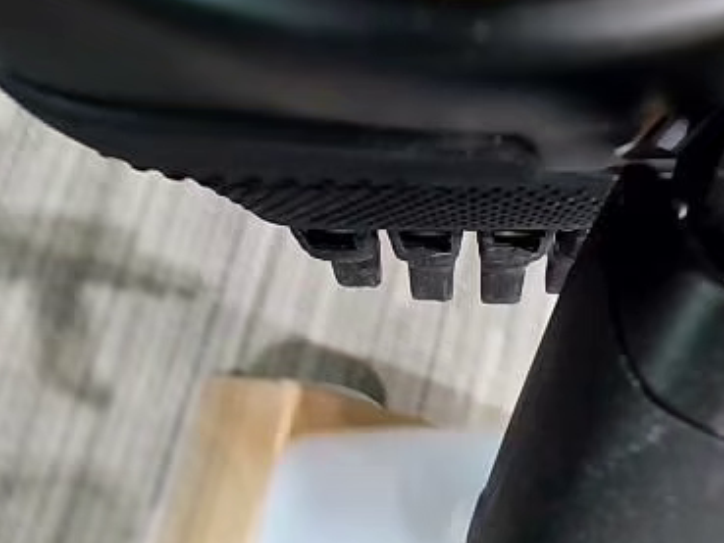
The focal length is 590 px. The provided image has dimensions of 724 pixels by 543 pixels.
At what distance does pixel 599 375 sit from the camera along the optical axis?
2.50 inches

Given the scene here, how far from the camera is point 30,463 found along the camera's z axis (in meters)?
0.58

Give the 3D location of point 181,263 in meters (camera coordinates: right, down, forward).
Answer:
(-0.176, -0.004, 0.650)

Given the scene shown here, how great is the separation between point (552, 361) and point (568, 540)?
0.02 m

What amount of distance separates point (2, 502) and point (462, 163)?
2.052 ft

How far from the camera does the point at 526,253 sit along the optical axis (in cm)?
16.0

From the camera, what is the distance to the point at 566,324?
0.231 feet

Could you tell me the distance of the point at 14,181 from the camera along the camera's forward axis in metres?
0.58

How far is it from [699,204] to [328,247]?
12.0 centimetres

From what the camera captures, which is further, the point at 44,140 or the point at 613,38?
the point at 44,140

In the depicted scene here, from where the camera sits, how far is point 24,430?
1.889 ft

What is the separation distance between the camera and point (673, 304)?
5.7 cm

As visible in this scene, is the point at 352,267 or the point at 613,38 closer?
the point at 613,38

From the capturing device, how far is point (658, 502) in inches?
2.42

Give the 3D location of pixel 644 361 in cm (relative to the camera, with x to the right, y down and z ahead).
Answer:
(3.0, 1.0, 5.9)

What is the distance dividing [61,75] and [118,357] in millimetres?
598

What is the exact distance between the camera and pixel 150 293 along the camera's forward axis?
634mm

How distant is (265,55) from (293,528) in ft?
1.55

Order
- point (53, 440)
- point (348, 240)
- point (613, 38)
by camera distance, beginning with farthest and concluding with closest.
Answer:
point (53, 440), point (348, 240), point (613, 38)

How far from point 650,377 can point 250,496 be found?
52.4 centimetres

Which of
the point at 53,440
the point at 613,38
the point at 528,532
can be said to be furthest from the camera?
the point at 53,440

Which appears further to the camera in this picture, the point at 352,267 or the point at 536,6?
the point at 352,267

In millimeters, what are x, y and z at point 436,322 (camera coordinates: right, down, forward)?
(108, 75, 850)
